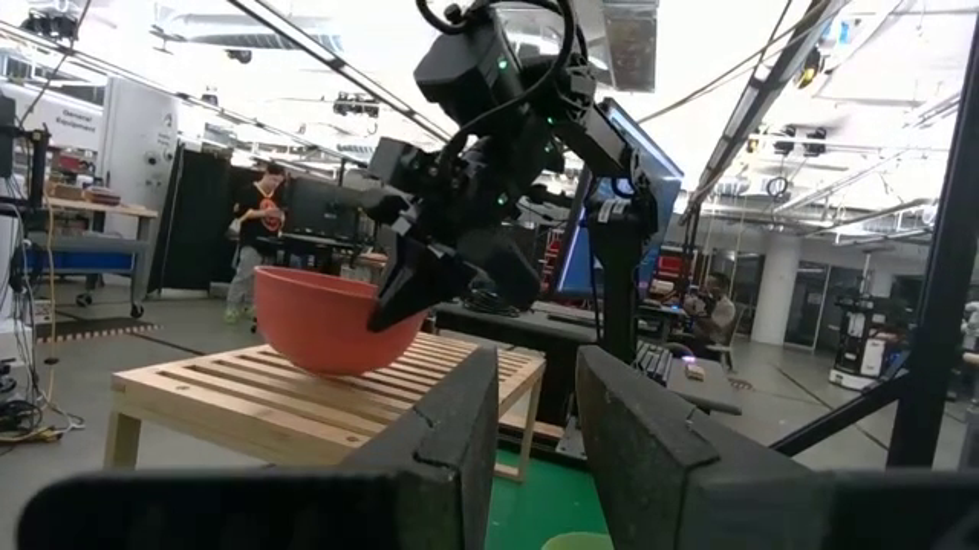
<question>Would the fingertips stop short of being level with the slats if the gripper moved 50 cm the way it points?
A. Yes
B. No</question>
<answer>B</answer>
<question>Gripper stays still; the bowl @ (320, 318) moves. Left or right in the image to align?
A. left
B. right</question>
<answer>B</answer>
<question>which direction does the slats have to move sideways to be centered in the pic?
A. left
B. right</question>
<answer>B</answer>
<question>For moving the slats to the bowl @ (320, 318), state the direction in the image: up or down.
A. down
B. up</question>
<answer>B</answer>
